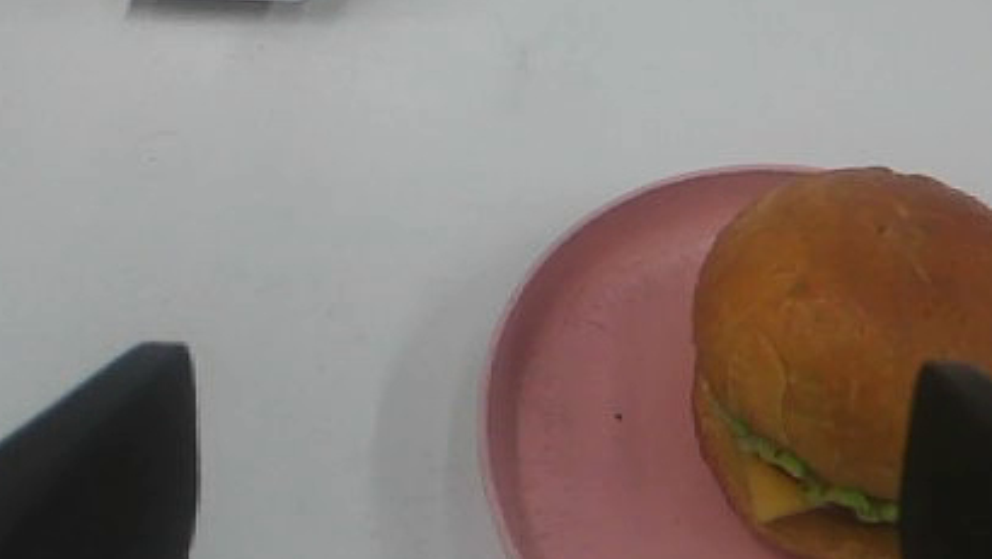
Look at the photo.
Question: The burger at x=884, y=344, the round pink plate at x=589, y=485: which is nearer to the fingertips?
Answer: The burger

